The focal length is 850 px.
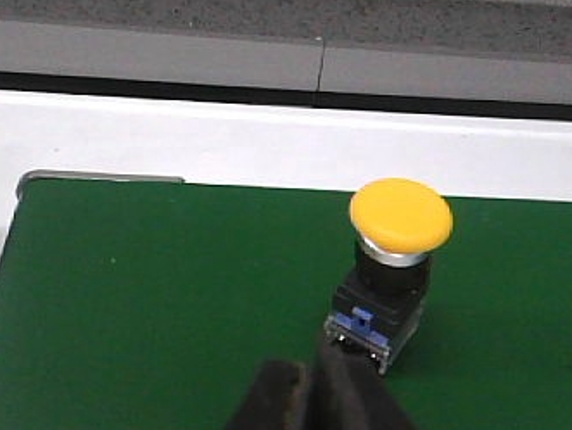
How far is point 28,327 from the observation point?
1.159 ft

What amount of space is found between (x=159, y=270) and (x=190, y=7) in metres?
0.226

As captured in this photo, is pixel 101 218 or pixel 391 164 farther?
pixel 391 164

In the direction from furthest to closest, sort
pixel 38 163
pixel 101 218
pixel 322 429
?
1. pixel 38 163
2. pixel 101 218
3. pixel 322 429

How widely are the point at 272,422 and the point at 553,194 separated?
50.1 cm

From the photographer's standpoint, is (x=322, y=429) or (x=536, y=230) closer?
(x=322, y=429)

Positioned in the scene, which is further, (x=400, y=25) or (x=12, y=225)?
(x=400, y=25)

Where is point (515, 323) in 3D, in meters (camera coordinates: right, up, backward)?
(0.102, -0.049, -0.377)

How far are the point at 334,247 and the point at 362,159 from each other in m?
0.173

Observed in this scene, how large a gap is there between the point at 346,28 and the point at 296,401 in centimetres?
48.5

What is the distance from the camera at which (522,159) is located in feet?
1.913

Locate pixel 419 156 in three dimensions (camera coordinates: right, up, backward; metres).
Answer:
(0.090, 0.040, -0.574)

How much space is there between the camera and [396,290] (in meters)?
0.328

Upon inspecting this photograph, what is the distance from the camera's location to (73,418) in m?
0.324

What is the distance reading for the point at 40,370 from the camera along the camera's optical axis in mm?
338

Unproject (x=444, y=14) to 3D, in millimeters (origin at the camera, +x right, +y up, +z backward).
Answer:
(103, 130, -552)

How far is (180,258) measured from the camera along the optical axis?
390 mm

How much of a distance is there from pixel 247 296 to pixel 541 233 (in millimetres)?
154

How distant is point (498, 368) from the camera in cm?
35.7

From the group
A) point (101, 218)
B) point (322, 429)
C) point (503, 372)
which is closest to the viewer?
point (322, 429)

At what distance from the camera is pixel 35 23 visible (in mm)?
557

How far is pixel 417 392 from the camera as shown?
1.129 feet

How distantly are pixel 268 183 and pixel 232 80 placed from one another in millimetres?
98
